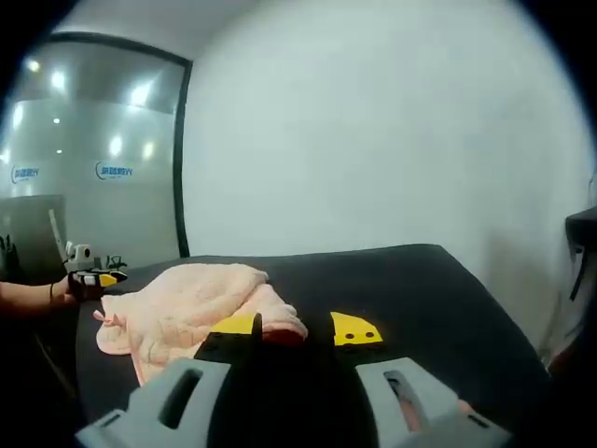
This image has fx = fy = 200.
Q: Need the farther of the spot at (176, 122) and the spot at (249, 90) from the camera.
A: spot at (176, 122)
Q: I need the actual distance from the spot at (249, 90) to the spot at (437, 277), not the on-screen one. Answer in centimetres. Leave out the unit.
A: 100.2
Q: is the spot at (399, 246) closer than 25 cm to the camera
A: no
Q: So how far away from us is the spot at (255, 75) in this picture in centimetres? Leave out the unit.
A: 74.1
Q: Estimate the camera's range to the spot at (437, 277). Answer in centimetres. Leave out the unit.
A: 25.5
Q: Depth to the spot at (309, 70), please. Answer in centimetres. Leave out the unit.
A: 60.6
